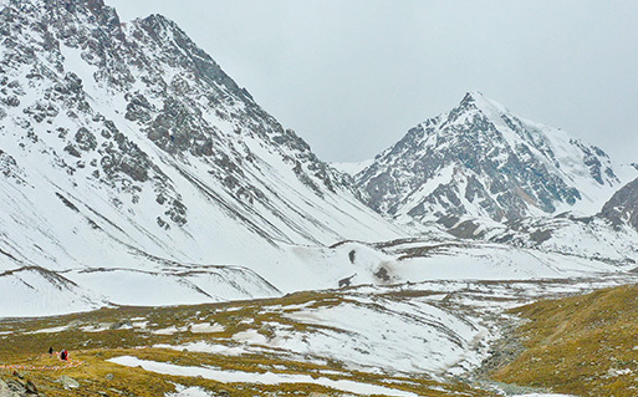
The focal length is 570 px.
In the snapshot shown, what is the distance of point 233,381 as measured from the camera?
64036mm

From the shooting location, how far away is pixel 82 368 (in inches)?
2222

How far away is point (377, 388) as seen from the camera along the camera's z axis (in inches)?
2708

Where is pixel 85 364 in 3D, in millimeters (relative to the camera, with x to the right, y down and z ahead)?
(-26918, 19142, 61648)

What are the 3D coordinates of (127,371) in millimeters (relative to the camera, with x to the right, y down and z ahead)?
(-20686, 18754, 58201)

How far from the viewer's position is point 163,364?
2709 inches

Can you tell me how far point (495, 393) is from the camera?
78.8 metres

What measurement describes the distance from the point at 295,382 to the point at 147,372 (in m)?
18.2

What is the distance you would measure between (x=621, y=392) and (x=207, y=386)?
51.4 m

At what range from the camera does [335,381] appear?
7207 centimetres

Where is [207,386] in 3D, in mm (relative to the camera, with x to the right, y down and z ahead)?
(-11545, 19371, 56076)

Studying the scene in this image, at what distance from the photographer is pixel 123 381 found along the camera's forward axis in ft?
175

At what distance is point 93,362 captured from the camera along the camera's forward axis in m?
64.0

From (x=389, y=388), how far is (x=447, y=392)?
822 centimetres

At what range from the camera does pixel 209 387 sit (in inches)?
2187
